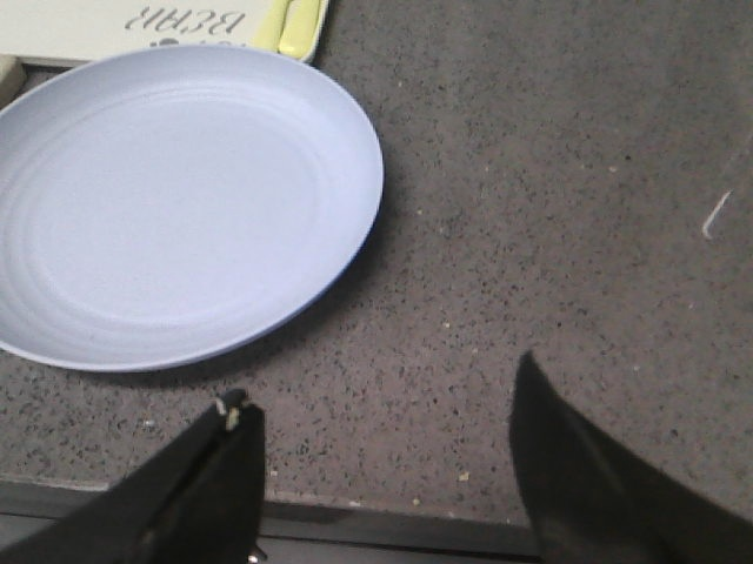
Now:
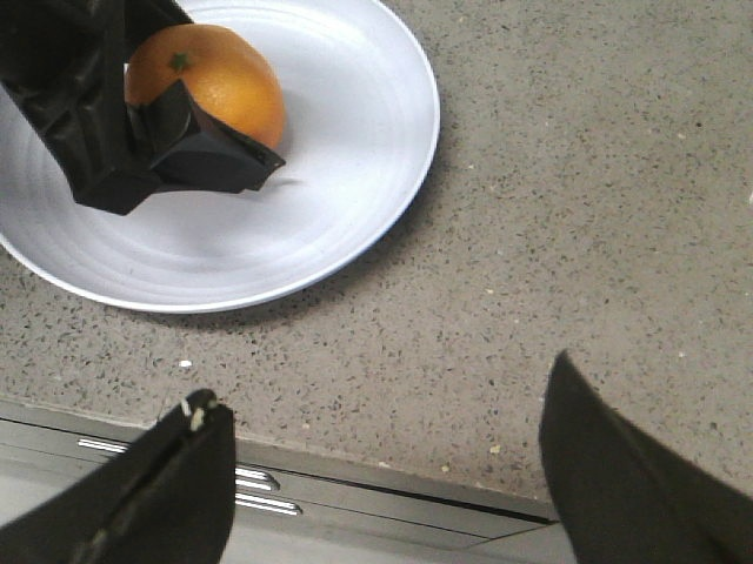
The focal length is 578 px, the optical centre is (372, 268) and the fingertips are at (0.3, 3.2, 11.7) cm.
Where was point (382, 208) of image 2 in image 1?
[335, 256]
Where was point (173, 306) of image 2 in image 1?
[137, 364]
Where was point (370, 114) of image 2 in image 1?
[319, 172]
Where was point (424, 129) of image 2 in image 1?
[370, 181]
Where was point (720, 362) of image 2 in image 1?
[674, 372]
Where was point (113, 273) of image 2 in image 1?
[73, 339]
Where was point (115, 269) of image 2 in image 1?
[75, 336]
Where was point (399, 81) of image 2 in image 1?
[345, 142]
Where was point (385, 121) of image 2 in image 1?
[334, 177]
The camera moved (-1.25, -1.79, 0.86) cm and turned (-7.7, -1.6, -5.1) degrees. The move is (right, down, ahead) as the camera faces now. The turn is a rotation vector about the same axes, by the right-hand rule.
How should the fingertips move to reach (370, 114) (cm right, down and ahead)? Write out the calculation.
Same point in image 1: (319, 172)
Lens distortion: small
Without the rotation = (319, 172) rotated by (7.7, 1.6, 5.1) degrees = (346, 86)
Disparity in y = 86 − 114 = -28 px
Pixels from centre = 86 − 268 = -182 px
Depth = (focal length × move down − pixels from centre × move ahead) ÷ disparity = (578 × (-1.79) − (-182) × 0.86) ÷ (-28) = (-1034.62 − (-156.52)) ÷ (-28) = -878.1 ÷ (-28) = 31.4 cm
Right of the camera = (x − centre x) × depth ÷ focal length = (370 − 372) × 31.4 ÷ 578 = -0.1 cm
Down from the camera = (y − centre y) × depth ÷ focal length = (114 − 268) × 31.4 ÷ 578 = -8.4 cm
Offset = (right, down, depth) − fingertips = (-0.1, -8.4, 31.4) − (0.3, 3.2, 11.7) = (-0.4, -11.6, 19.7) cm
Between the fingers? no
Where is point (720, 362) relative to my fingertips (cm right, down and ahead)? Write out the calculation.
Same point in image 1: (674, 372)
Lens distortion: small
Without the rotation = (674, 372) rotated by (7.7, 1.6, 5.1) degrees = (682, 321)
Disparity in y = 321 − 362 = -41 px
Pixels from centre = 321 − 268 = 53 px
Depth = (focal length × move down − pixels from centre × move ahead) ÷ disparity = (578 × (-1.79) − 53 × 0.86) ÷ (-41) = (-1034.62 − 45.58) ÷ (-41) = -1080.2 ÷ (-41) = 26.3 cm
Right of the camera ≈ 15.6 cm
Down from the camera ≈ 4.2 cm
Offset = (right, down, depth) − fingertips = (15.6, 4.2, 26.3) − (0.3, 3.2, 11.7) = (15.3, 1.0, 14.6) cm
Between the fingers? no
